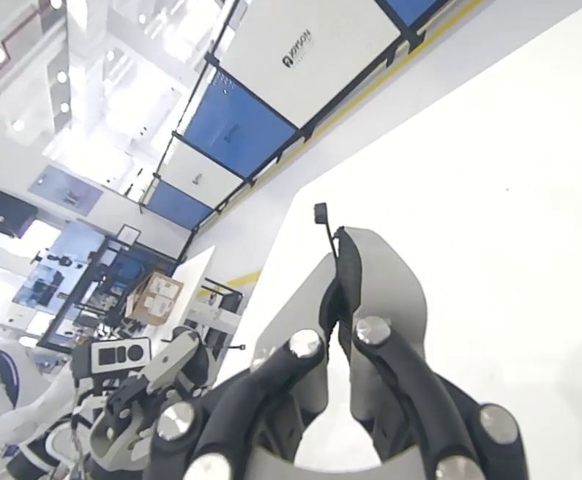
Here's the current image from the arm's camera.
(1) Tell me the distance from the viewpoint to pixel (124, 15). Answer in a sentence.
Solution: The camera's distance to pixel (124, 15) comes out to 4.95 m.
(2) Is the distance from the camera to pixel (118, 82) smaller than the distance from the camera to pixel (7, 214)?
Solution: No.
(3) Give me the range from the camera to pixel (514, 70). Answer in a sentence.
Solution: The distance between the lens and pixel (514, 70) is 0.36 m.
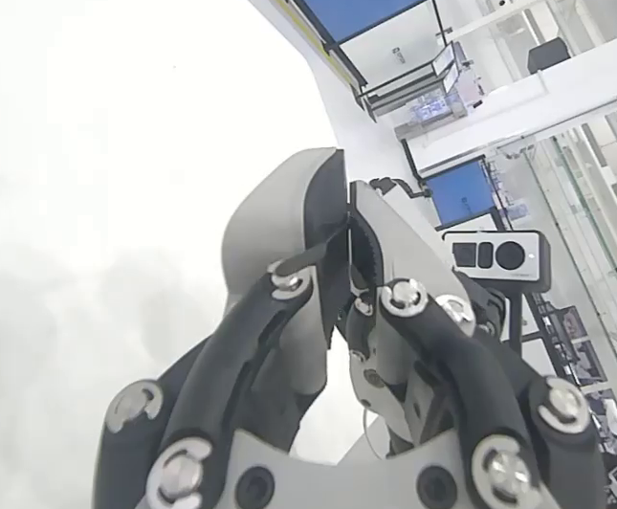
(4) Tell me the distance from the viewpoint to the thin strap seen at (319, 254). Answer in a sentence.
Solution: The camera's distance to the thin strap seen at (319, 254) comes out to 0.10 m.
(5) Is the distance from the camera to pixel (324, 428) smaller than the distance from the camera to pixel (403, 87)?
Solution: Yes.
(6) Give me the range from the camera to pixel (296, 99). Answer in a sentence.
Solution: The distance between the lens and pixel (296, 99) is 0.60 m.
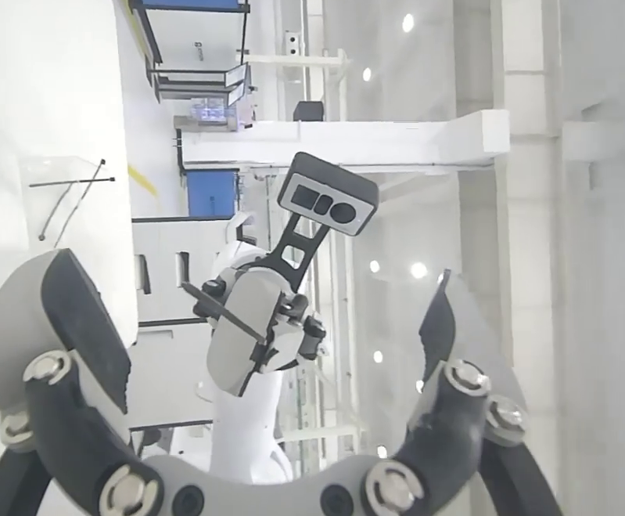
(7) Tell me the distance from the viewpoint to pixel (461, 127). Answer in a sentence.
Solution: The camera's distance to pixel (461, 127) comes out to 3.28 m.
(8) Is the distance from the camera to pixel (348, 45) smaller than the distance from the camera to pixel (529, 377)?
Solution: No.
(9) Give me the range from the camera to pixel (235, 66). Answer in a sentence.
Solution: The distance between the lens and pixel (235, 66) is 2.68 m.
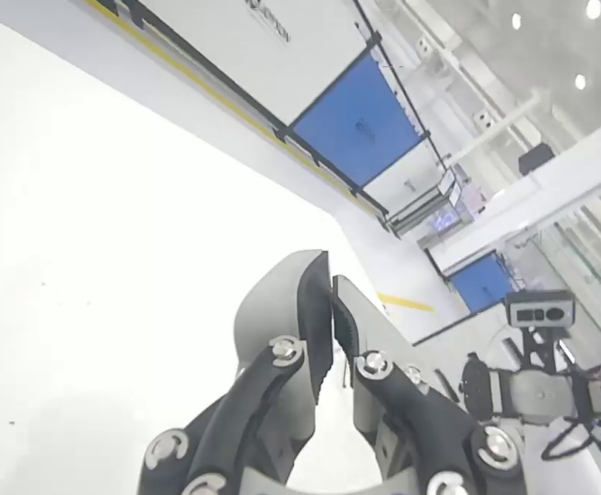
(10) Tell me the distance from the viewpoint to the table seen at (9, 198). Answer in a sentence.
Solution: The camera's distance to the table seen at (9, 198) comes out to 0.25 m.
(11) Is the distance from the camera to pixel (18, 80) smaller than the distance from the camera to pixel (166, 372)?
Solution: No.
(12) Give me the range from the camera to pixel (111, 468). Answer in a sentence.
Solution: The distance between the lens and pixel (111, 468) is 0.20 m.
